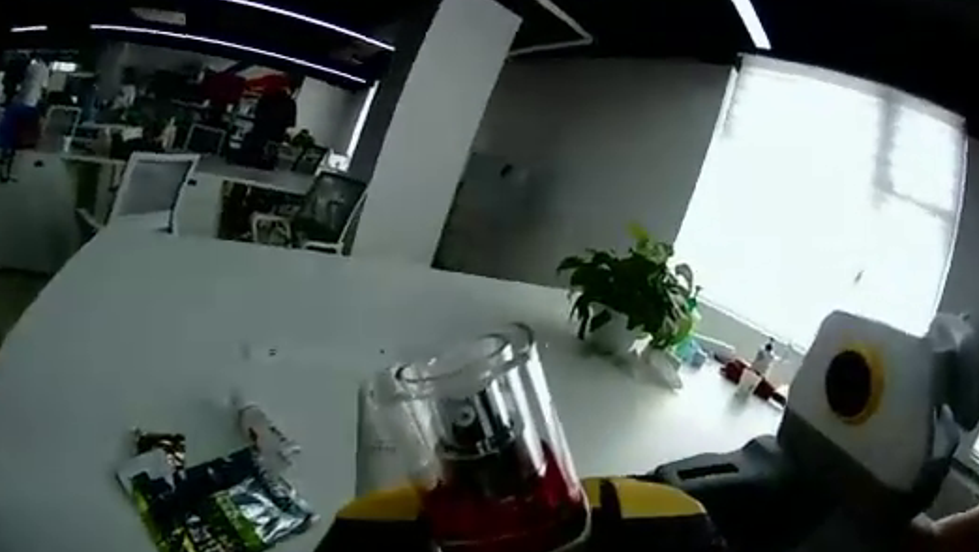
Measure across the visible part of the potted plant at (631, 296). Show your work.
Real size ~ 29.8 cm
Endpoints: (610, 251), (656, 348)
Size in the image = sqrt((656 - 610)**2 + (348 - 251)**2) = 107 px
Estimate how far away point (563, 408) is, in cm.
68.2
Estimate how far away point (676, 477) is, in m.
0.134
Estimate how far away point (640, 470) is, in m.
0.558
